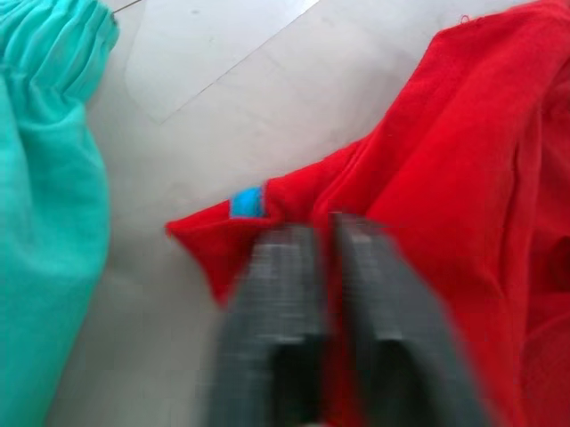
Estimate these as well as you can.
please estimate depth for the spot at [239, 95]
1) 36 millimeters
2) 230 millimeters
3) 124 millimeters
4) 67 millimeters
3)
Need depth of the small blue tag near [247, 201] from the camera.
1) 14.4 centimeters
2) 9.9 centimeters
2)
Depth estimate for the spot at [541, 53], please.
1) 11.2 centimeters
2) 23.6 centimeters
1)
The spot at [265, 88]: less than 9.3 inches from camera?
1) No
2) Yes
2)
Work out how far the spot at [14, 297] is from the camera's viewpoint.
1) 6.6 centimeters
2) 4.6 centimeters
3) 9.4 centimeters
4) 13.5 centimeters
1)
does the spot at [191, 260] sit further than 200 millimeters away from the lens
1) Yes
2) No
2)
